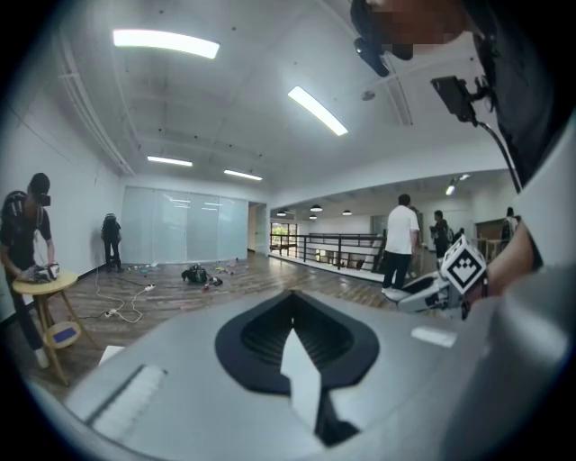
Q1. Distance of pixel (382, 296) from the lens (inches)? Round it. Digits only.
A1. 74

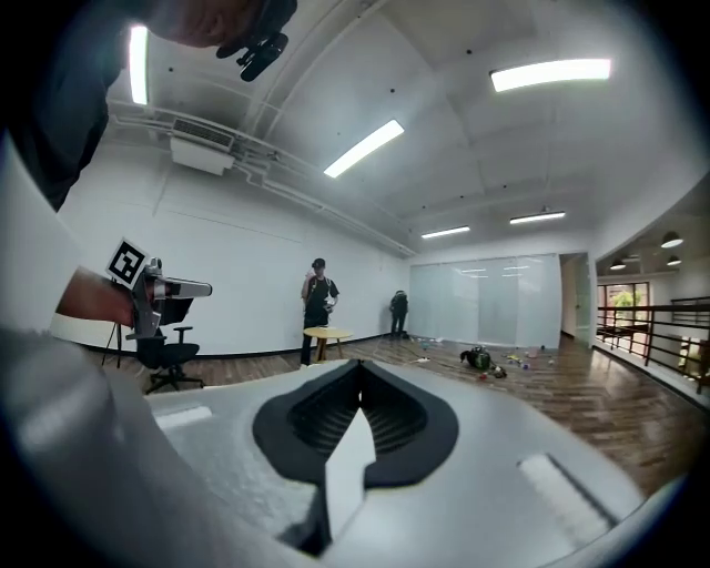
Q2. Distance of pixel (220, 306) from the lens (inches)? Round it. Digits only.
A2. 80

